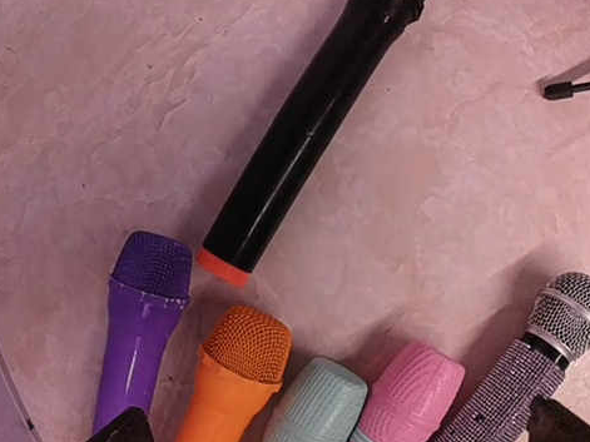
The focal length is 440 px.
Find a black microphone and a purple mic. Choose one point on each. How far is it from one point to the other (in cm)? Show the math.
Black microphone: at (386, 1), depth ≈ 25.2 cm
Purple mic: at (569, 317), depth ≈ 22.4 cm
Difference across the image ≈ 21.6 cm
Depth difference = 25.2 - 22.4 = 2.8 cm
Total distance = √(difference across the image² + depth difference²) = √(21.6² + 2.8²) = 21.8 cm
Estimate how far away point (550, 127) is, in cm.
29.0
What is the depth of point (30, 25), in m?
0.286
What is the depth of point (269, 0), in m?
0.295
